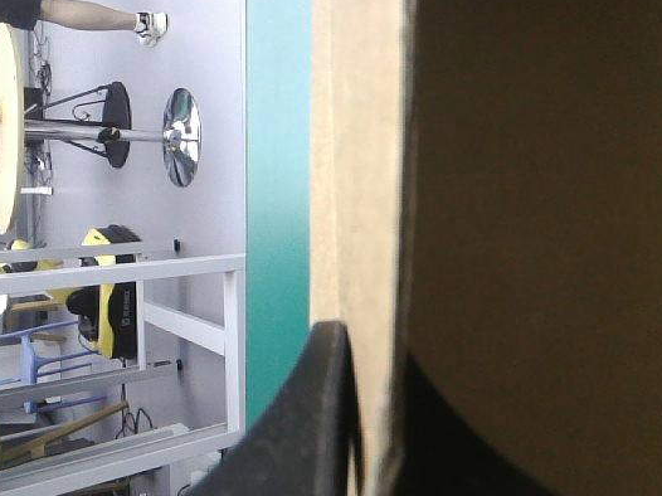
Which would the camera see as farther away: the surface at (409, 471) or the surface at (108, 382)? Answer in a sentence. Ranking the surface at (409, 471) and the surface at (108, 382) by depth, the farther comes out as the surface at (108, 382).
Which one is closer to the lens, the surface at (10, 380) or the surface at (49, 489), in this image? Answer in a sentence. Between the surface at (49, 489) and the surface at (10, 380), the nearer to the camera turns out to be the surface at (49, 489).
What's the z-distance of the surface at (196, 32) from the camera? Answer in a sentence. Measured from the camera, the surface at (196, 32) is 3.05 meters away.
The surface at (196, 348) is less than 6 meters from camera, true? yes
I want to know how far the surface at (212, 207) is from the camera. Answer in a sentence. Seen from the camera, the surface at (212, 207) lies at a depth of 3.00 meters.
